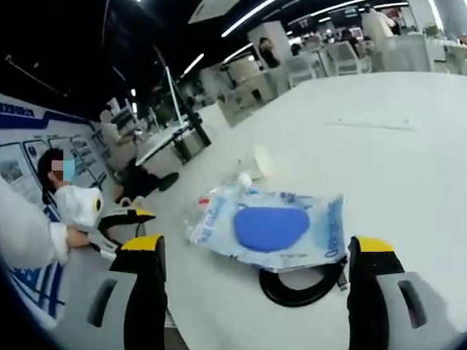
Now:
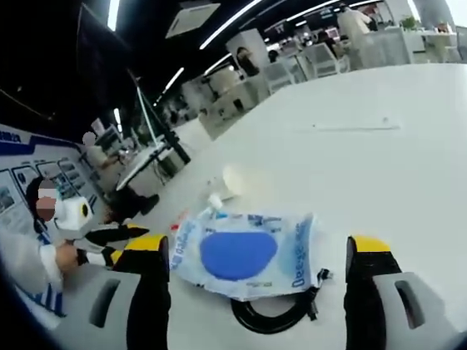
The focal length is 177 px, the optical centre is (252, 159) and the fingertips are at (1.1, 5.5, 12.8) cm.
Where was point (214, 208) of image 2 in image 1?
[243, 186]
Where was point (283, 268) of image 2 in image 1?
[316, 240]
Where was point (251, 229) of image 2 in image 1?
[284, 206]
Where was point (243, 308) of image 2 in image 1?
[273, 280]
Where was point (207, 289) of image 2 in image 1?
[241, 260]
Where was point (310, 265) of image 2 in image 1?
[344, 237]
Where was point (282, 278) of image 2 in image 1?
[316, 250]
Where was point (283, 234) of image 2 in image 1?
[315, 211]
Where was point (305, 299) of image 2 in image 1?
[334, 273]
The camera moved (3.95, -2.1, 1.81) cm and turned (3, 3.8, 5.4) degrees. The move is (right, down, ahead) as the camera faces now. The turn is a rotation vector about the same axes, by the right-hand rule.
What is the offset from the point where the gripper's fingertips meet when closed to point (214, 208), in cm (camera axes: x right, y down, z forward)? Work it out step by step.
Same point in image 1: (243, 186)
Lens distortion: too large to triangulate
Depth by eye: about 33.0 cm
Right of the camera: about -7.5 cm
Down from the camera: about 9.5 cm
Offset = (right, down, depth) - fingertips = (-7.5, 9.5, 33.0) - (1.1, 5.5, 12.8) = (-8.6, 4.0, 20.2) cm
Is that point where the fingertips would close? no
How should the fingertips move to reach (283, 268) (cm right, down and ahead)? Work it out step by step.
Same point in image 1: (316, 240)
Lens distortion: too large to triangulate
Depth by eye: about 16.8 cm
Right of the camera: about 3.4 cm
Down from the camera: about 12.1 cm
Offset = (right, down, depth) - fingertips = (3.4, 12.1, 16.8) - (1.1, 5.5, 12.8) = (2.3, 6.6, 4.0) cm
Is that point where the fingertips would close? no
